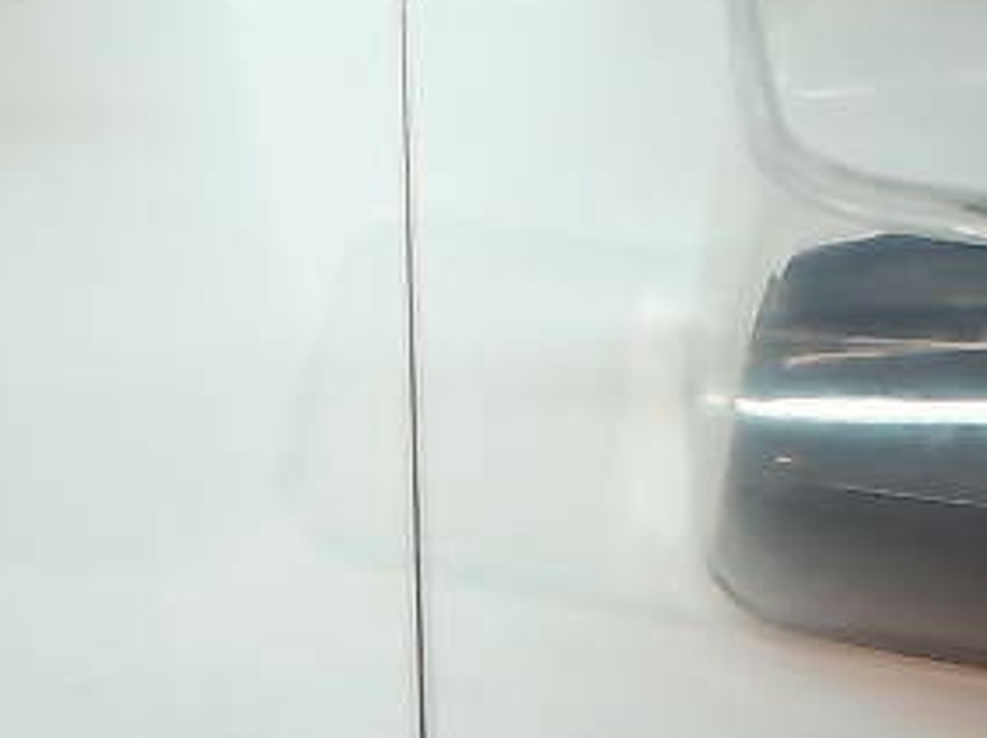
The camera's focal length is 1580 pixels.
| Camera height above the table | 23 cm |
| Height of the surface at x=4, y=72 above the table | 0 cm |
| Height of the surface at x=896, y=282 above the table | 8 cm |
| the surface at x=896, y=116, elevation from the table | 6 cm |
